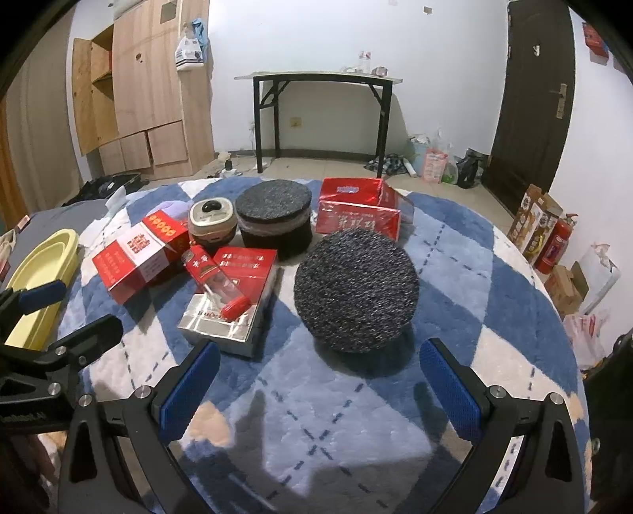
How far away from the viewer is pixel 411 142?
1.575m

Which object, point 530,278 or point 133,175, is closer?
point 530,278

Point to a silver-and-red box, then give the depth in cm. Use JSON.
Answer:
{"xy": [256, 269], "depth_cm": 20.1}

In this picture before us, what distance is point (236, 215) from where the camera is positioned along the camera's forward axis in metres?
0.224

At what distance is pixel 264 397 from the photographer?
0.485 ft

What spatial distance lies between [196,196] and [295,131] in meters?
1.684

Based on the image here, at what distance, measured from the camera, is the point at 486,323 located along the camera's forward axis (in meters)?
0.177

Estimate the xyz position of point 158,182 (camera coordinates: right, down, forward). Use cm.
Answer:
(-128.3, -70.8, 153.0)

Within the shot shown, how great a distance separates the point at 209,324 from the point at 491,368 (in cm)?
22.0

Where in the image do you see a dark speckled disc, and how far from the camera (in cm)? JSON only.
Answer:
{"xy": [356, 289], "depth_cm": 13.6}

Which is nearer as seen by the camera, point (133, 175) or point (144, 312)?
point (144, 312)

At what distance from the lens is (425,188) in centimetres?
152.7

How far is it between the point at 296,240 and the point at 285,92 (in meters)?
1.827

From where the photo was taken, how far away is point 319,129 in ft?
5.505

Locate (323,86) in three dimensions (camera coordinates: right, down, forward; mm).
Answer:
(25, -1360, 1423)

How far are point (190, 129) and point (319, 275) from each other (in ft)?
6.193

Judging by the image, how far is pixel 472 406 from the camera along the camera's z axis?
0.200 feet

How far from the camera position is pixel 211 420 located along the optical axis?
132 mm

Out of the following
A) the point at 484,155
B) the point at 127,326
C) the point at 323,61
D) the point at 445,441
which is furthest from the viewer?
the point at 484,155

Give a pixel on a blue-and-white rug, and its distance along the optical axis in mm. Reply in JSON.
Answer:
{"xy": [455, 253], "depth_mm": 237}
